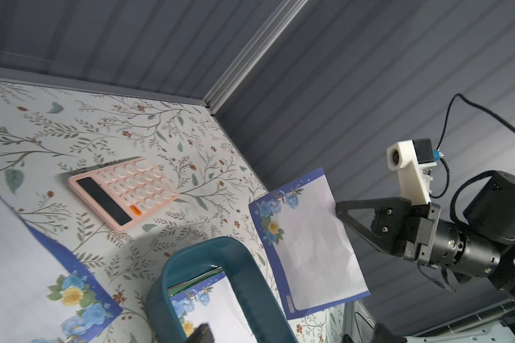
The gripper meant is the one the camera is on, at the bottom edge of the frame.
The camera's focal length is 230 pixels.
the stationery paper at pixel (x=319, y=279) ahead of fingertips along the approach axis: 6.2 in.
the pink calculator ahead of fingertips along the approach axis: 9.8 in.
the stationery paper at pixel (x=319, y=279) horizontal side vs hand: Right.
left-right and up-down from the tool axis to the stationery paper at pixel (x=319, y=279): Right by 1.4 in; down by 4.8 in.
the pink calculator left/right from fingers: Left by 9.4 in.
